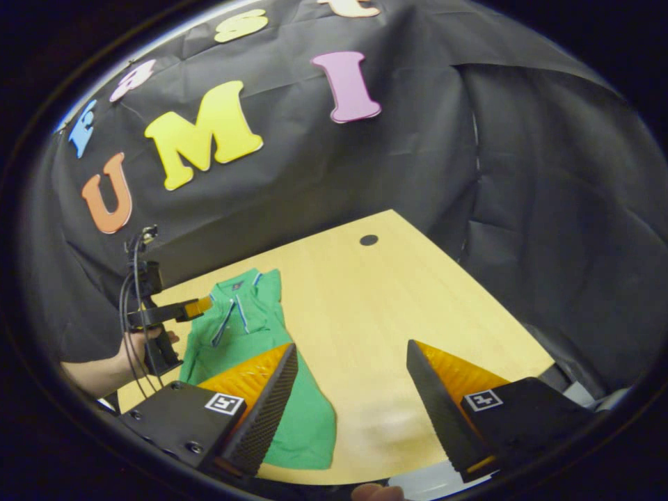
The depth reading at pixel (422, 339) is 11.9 in.
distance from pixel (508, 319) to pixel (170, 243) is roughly 38.3 in
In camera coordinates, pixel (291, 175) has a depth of 24.7 in.
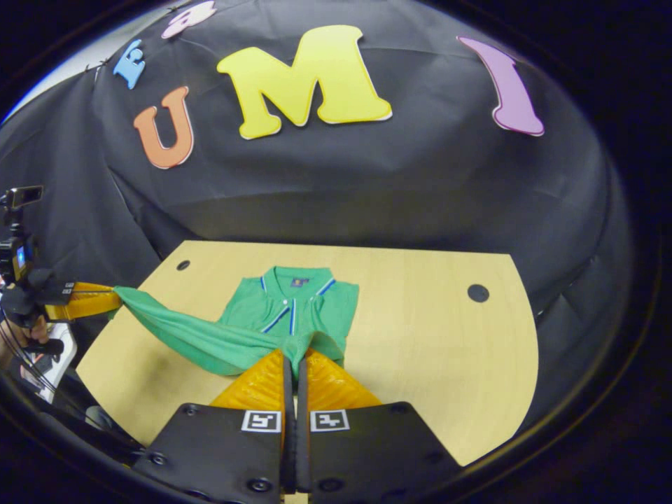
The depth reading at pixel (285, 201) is 22.3 in.
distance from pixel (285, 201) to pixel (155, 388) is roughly 23.9 in
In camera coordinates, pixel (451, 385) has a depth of 10.3 in.
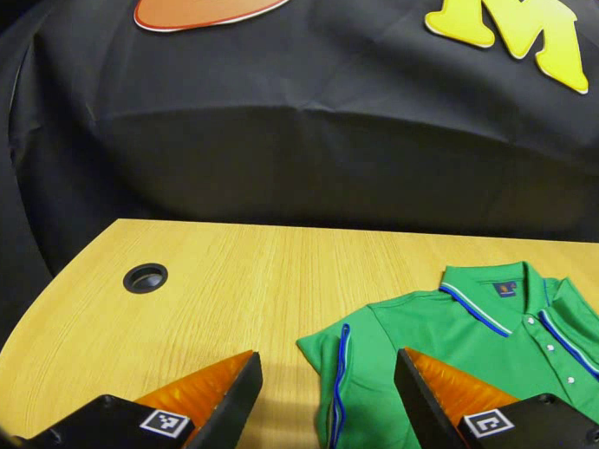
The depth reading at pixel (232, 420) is 3.4 in.
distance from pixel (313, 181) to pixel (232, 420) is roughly 12.8 in
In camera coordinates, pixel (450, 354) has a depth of 7.2 in.
